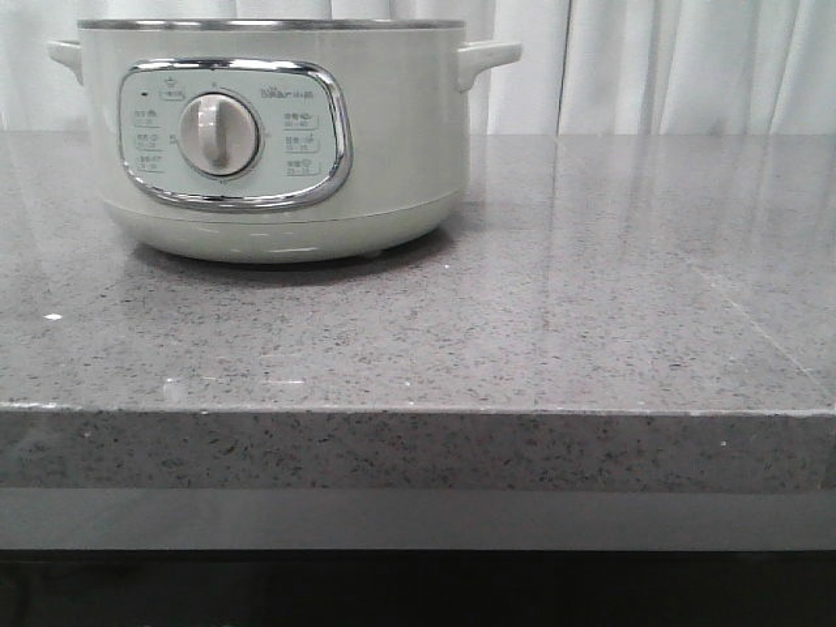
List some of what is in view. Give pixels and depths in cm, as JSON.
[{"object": "white curtain", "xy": [583, 68], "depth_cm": 80.0}]
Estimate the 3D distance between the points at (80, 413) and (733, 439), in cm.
25.7
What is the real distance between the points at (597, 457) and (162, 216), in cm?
25.7
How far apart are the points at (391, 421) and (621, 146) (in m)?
0.707
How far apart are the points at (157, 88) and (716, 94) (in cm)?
72.1
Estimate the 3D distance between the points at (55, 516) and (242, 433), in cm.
11.5
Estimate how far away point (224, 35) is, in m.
0.310
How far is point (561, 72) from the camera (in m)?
0.805
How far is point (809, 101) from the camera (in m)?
0.815
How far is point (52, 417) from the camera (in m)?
0.252
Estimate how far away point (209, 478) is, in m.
0.264
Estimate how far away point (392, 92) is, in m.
0.342
